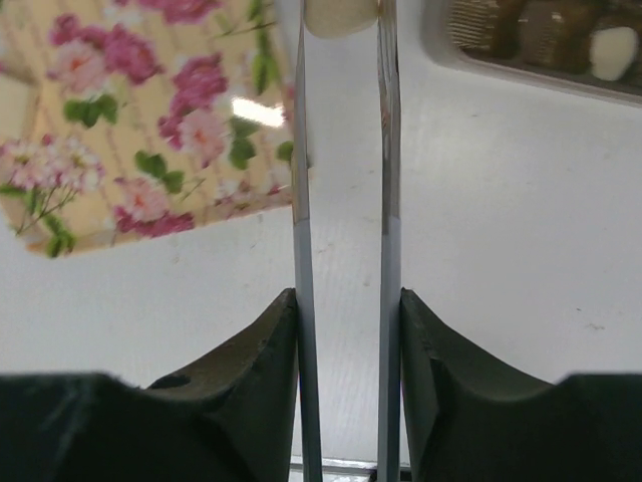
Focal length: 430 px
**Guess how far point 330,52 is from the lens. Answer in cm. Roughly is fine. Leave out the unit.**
28

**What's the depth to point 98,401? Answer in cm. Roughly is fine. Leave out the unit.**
4

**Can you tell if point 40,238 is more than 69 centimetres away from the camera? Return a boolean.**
false

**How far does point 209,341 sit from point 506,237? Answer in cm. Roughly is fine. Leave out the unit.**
25

